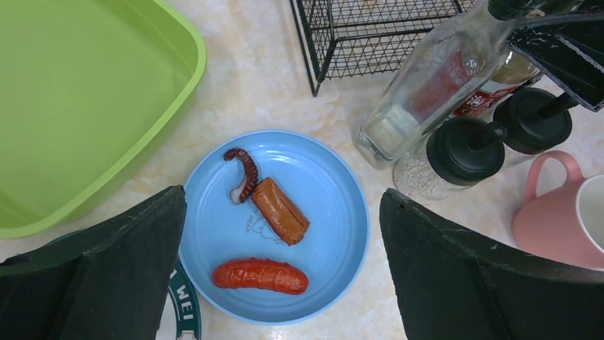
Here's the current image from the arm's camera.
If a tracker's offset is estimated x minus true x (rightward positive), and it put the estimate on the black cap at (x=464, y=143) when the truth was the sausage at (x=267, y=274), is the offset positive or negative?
positive
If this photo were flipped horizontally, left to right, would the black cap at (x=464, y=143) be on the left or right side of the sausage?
left
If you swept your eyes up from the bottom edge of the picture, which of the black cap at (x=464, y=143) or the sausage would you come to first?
the sausage
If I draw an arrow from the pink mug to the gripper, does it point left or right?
left
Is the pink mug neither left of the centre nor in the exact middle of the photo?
yes
